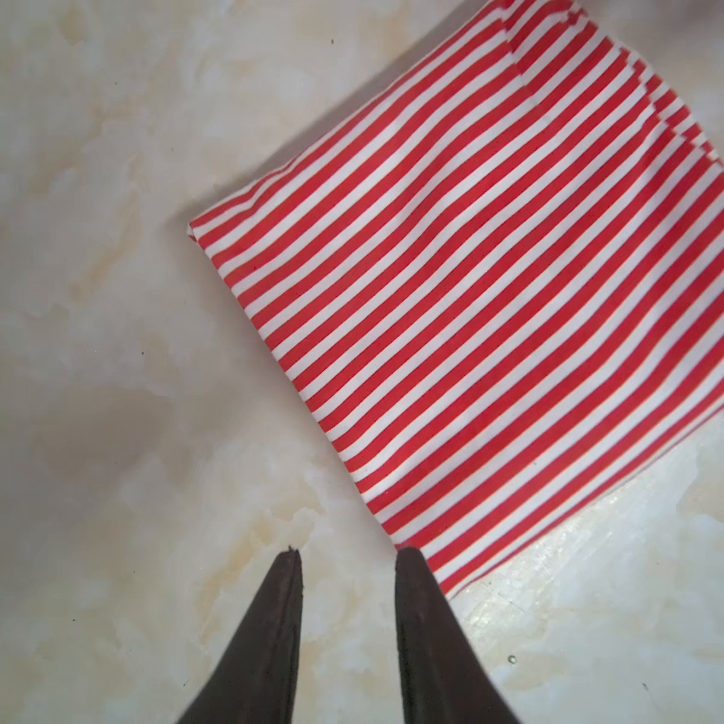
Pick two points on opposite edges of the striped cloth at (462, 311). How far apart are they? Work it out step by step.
True span ≈ 21.0 cm
Endpoints: (316, 419), (703, 135)
Span in pixels = √((703 − 316)² + (419 − 135)²) = 480 px
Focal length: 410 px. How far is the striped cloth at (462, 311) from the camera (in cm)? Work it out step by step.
Distance from the camera = focal length × true span / span in pixels = 410 × 21.0 / 480 = 17.9 cm
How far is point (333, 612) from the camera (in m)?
0.18
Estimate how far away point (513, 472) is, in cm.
16.2
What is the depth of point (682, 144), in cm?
17.7
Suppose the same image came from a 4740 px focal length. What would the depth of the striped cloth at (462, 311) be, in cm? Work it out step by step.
Distance from the camera = focal length × true span / span in pixels = 4740 × 21.0 / 480 = 207.4 cm
